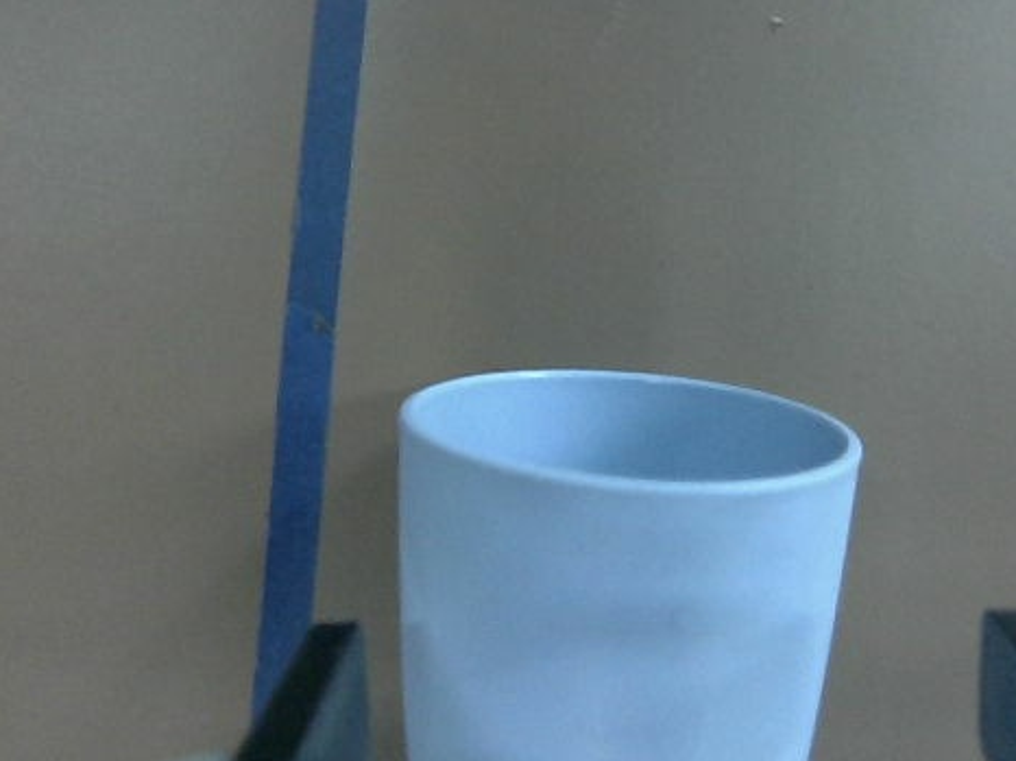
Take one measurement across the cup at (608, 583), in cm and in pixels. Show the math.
True size ≈ 7.5 cm
Opposite edges: (402, 583), (840, 583)
Apparent size = 840 − 402 = 438 px
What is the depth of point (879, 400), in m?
0.231
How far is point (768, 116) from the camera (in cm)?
22.2
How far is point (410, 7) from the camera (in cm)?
20.4
